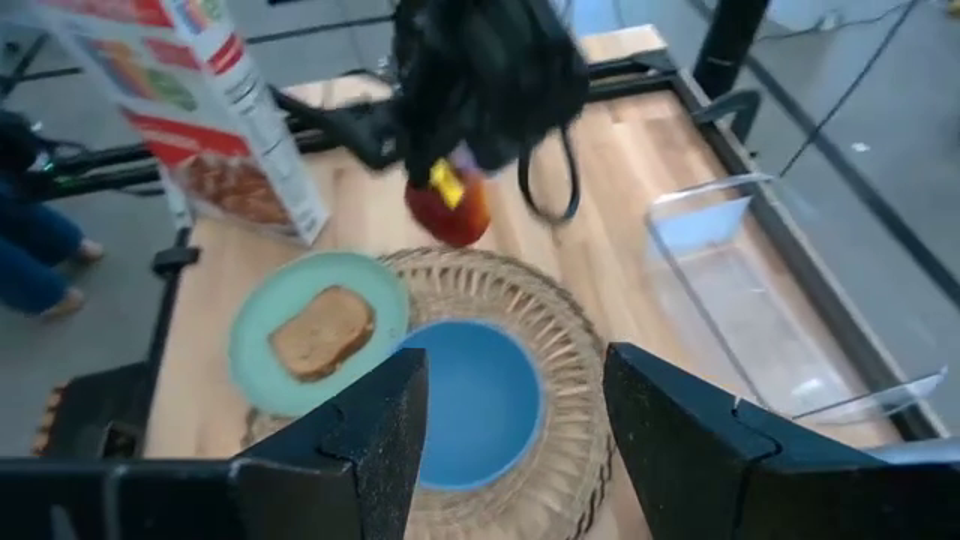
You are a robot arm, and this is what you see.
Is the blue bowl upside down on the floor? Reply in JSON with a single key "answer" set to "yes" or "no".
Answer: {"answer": "no"}
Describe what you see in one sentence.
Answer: A wooden table holds a woven round placemat, a blue bowl, a green plate with a slice of bread, a tall red and white box and a clear bin, while a black robot gripper holds a red object above them.
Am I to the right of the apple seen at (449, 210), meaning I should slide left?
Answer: yes
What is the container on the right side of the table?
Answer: A clear plastic bin
